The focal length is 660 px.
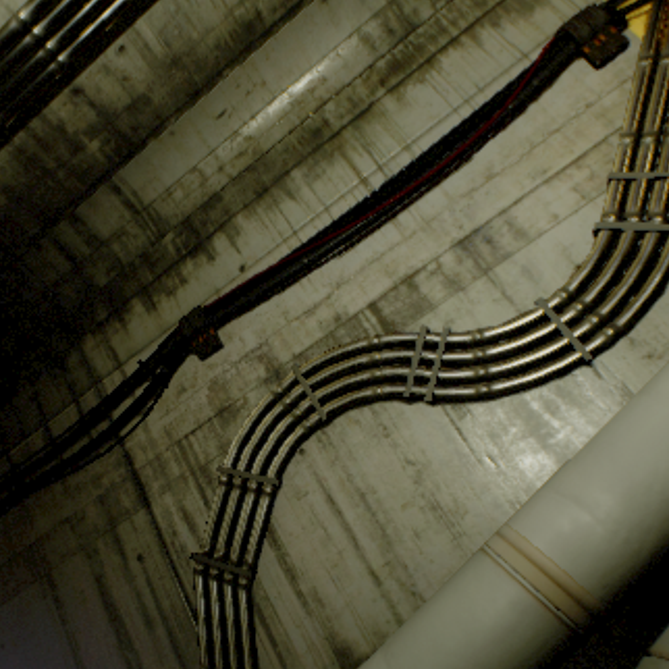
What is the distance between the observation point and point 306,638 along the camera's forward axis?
148 inches

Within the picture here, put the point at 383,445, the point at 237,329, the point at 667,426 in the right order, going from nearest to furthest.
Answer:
the point at 667,426
the point at 383,445
the point at 237,329

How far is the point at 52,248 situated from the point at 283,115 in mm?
2055

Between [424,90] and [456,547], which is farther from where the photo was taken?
[424,90]

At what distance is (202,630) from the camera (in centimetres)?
388

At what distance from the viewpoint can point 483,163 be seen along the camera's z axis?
15.2ft

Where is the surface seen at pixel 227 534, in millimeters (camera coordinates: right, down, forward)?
(-697, 1302, 4084)

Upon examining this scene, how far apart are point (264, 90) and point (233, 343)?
75.3 inches

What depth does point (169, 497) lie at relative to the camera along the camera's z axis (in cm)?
440

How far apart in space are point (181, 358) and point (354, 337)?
1269mm

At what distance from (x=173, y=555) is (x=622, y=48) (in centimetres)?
413

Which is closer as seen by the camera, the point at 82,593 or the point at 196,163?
the point at 82,593

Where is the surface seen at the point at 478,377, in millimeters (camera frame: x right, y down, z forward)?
(792, 283, 4023)

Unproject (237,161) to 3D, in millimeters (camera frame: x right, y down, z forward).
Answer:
(-781, -1266, 5297)

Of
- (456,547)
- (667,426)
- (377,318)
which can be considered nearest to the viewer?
(667,426)

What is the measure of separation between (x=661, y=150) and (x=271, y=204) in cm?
238

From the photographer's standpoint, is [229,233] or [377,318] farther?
[229,233]

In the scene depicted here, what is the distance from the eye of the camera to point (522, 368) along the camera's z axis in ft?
13.1

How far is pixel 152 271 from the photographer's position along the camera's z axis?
5204 mm

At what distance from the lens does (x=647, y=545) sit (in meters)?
2.46

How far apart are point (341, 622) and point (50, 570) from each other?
2.27 meters

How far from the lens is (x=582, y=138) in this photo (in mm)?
4497

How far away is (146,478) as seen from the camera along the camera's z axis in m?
4.51
